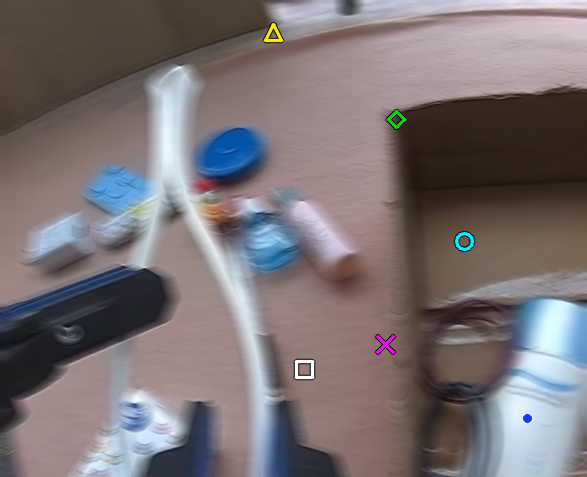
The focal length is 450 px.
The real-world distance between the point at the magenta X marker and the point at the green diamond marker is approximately 11.5 cm.
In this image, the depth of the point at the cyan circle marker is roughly 23.4 cm.
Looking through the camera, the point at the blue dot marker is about 14.9 cm away.
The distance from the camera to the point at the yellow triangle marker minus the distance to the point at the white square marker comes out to 20.5 cm.
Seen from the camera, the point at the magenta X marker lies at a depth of 22.2 cm.
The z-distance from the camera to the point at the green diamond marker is 21.9 cm.
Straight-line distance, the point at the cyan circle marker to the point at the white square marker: 11.2 cm.
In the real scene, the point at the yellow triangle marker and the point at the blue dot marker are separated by 41.5 cm, point to point.
